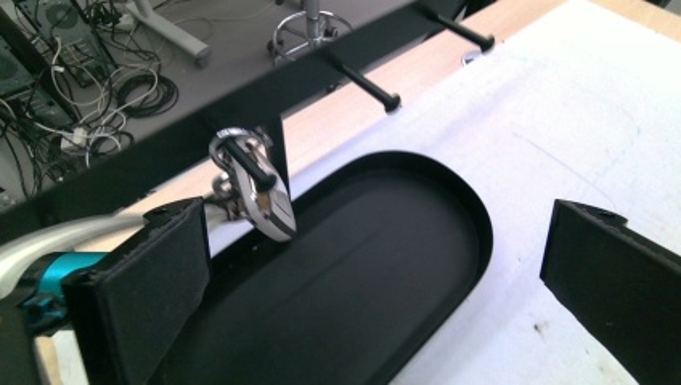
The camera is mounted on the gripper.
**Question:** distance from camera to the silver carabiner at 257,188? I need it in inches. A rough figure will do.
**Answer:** 5 inches

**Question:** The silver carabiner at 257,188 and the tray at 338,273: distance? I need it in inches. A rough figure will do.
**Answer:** 7 inches

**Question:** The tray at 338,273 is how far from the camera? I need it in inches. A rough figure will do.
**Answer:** 12 inches

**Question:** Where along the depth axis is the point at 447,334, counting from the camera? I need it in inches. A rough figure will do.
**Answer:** 11 inches

